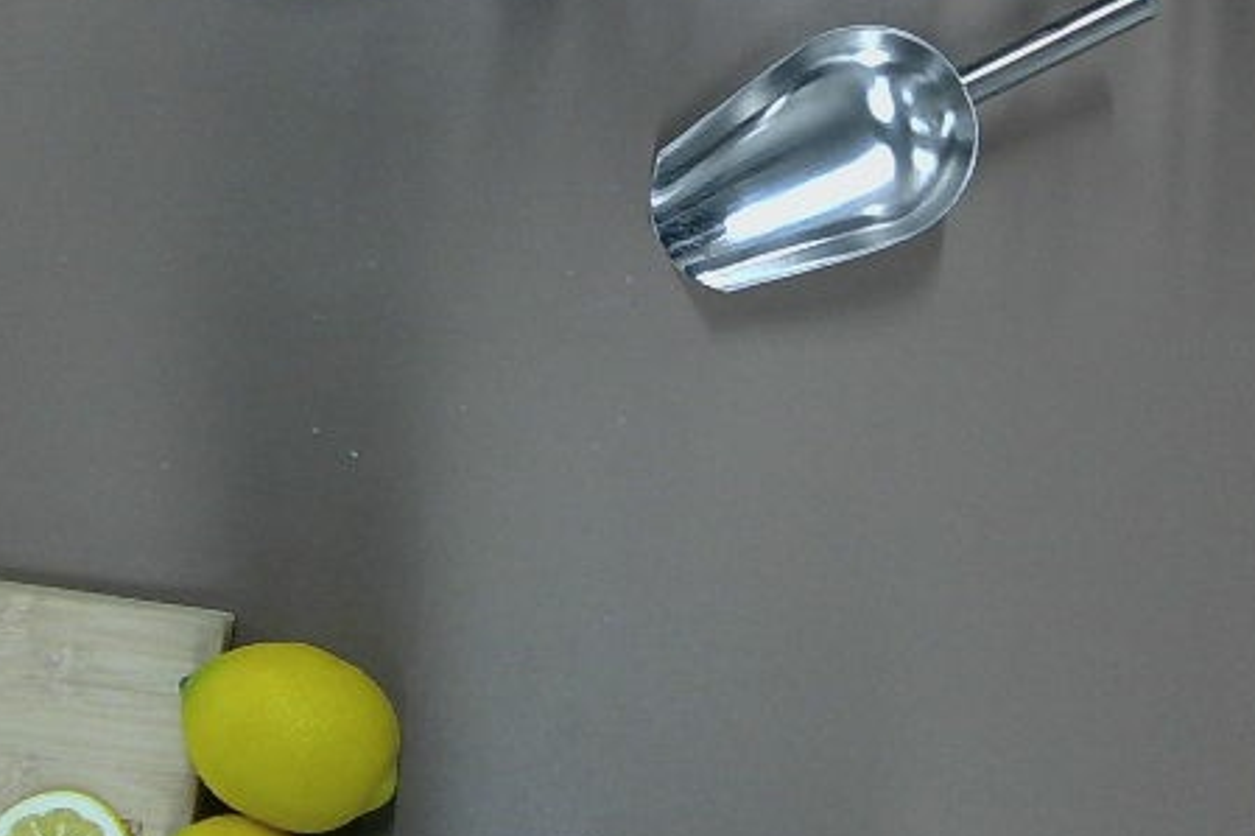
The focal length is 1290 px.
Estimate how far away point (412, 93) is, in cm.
58.8
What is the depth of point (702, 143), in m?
0.575
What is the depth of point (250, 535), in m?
0.557
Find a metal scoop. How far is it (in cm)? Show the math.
Position in the image: (842, 152)
Edge pixels: (845, 28), (959, 195)
Span in pixels = sqrt((959 - 845)**2 + (195 - 28)**2) = 202 px
True span ~ 8.8 cm
Depth = focal length * true span / span in pixels = 1290 * 8.8 / 202 = 56.2 cm
